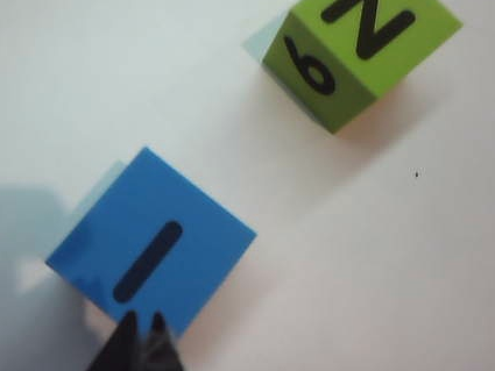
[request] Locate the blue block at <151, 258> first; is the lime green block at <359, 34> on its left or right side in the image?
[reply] right
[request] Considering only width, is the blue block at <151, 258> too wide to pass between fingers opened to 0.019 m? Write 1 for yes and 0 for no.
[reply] 1
